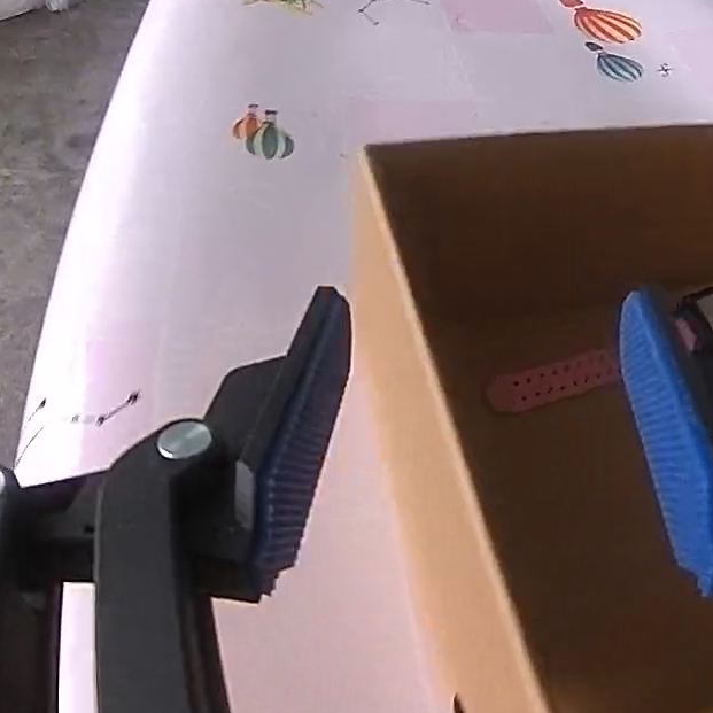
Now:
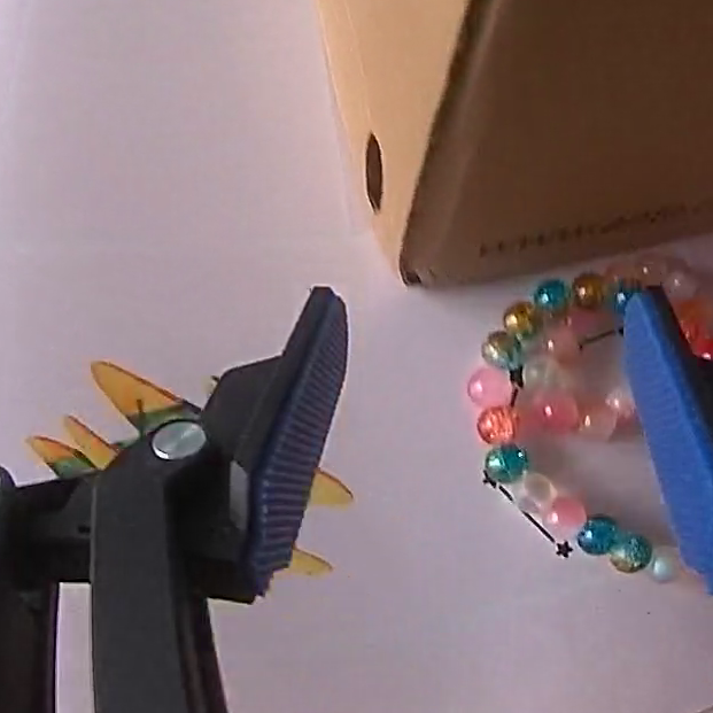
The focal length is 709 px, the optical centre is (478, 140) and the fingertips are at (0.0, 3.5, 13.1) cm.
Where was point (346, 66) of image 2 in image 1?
[429, 616]
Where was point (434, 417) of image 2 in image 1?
out of view
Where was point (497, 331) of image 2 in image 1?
out of view
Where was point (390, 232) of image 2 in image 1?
out of view
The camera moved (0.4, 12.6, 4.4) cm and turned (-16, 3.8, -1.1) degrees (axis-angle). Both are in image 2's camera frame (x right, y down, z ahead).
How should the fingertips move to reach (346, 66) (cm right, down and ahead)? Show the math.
Match in image 1: (429, 616)
Lens distortion: too large to triangulate
Depth ≈ 19.2 cm
Right of the camera = (x - centre x) * depth / focal length = (346 - 478) * 19.2 / 709 = -3.6 cm
Down from the camera = (y - centre y) * depth / focal length = (66 - 140) * 19.2 / 709 = -2.0 cm
Offset = (right, down, depth) - fingertips = (-3.6, -2.0, 19.2) - (0.0, 3.5, 13.1) = (-3.6, -5.5, 6.1) cm
Between the fingers? no
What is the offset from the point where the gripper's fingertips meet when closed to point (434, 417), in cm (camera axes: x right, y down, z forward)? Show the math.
Match in image 1: out of view, so can't triangulate
Depth ≈ 16.1 cm
Right of the camera ≈ -1.0 cm
Down from the camera ≈ 6.6 cm
Offset = (right, down, depth) - fingertips = (-1.0, 6.6, 16.1) - (0.0, 3.5, 13.1) = (-1.0, 3.1, 3.0) cm
Between the fingers? no
